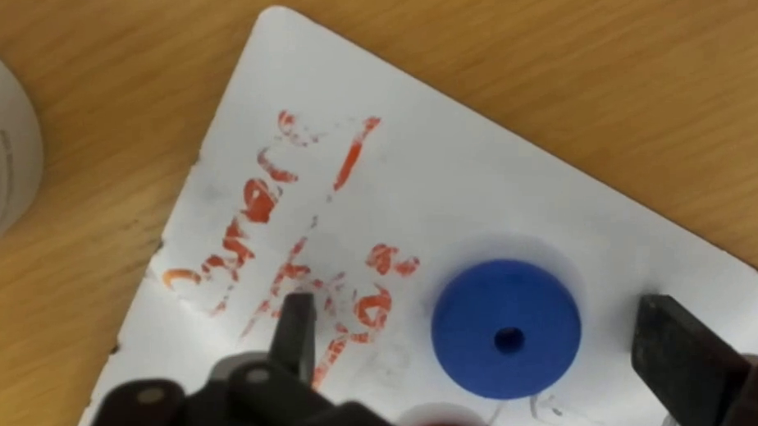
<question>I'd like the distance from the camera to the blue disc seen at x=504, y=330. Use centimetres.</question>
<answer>16.0</answer>
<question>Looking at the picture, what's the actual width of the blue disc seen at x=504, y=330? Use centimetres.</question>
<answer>3.8</answer>
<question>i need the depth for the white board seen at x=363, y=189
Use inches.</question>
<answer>6.0</answer>
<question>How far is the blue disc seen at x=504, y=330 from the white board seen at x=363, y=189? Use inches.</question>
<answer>2.1</answer>
